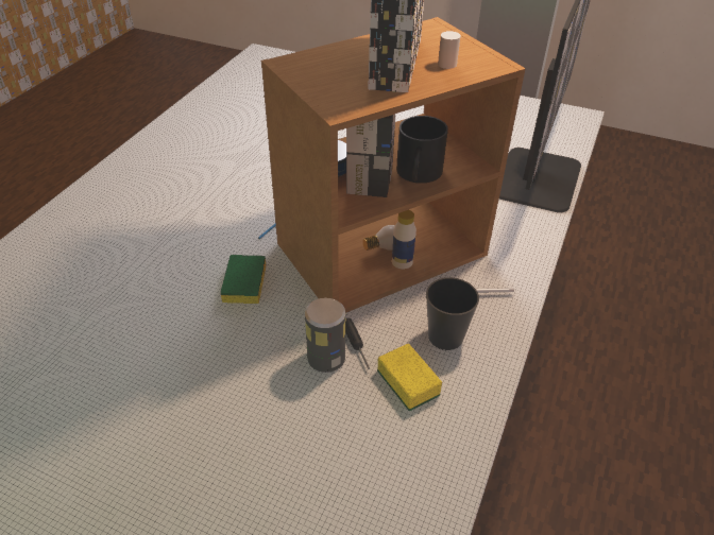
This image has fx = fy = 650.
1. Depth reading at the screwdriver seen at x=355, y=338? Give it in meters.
1.143 metres.
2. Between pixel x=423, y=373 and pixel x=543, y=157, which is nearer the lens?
Pixel x=423, y=373.
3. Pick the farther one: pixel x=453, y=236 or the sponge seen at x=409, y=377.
Pixel x=453, y=236.
